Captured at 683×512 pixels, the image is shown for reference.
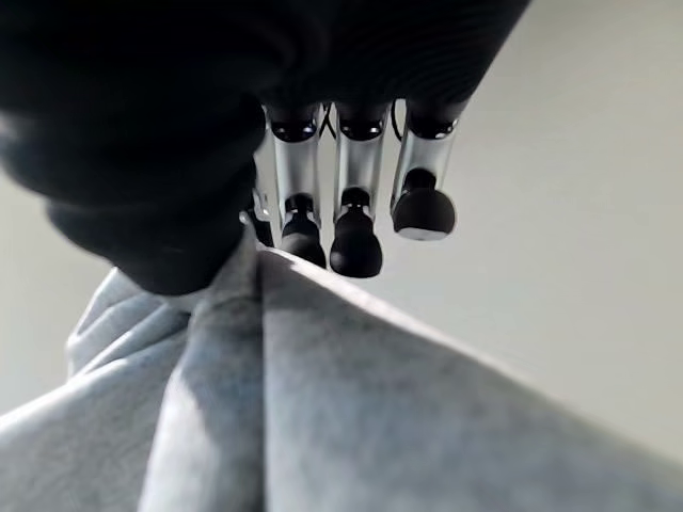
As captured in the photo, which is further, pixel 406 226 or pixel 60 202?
pixel 406 226

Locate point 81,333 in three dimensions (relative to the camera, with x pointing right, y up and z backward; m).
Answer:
(-0.075, -0.019, -0.105)

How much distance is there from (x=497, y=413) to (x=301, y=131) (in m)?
0.116

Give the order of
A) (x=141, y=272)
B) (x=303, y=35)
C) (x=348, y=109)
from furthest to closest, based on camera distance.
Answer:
(x=348, y=109)
(x=141, y=272)
(x=303, y=35)

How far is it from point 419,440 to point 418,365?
0.53 inches

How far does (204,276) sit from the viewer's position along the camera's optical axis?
0.282 feet

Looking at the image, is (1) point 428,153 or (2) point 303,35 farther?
(1) point 428,153

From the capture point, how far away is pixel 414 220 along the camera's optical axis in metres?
0.128

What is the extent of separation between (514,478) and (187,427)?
56mm

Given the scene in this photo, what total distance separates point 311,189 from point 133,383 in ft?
0.337

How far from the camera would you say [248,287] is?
0.086m

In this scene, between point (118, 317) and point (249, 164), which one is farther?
point (118, 317)

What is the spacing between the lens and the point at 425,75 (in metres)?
0.072

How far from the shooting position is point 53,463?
0.237 ft

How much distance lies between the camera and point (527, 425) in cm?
5.4

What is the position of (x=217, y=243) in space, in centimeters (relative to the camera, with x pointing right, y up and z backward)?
(-2.6, 0.7, -8.0)

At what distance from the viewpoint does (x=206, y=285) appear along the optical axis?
0.287 ft

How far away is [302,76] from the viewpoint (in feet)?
0.228

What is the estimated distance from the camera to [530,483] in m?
0.048

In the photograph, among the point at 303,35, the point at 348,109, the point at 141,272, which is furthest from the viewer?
the point at 348,109

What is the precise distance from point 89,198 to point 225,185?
0.080 feet

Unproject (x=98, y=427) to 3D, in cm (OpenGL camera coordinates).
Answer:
(-5.1, -3.5, -7.6)
